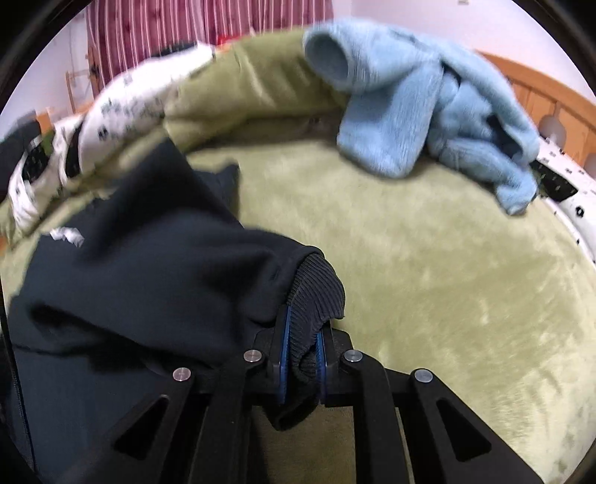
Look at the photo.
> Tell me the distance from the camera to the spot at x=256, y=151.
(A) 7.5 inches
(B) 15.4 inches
B
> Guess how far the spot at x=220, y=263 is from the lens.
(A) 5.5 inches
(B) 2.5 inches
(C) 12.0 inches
A
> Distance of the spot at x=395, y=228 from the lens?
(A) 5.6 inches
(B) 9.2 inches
B
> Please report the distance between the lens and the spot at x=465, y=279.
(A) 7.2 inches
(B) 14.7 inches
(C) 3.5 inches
A
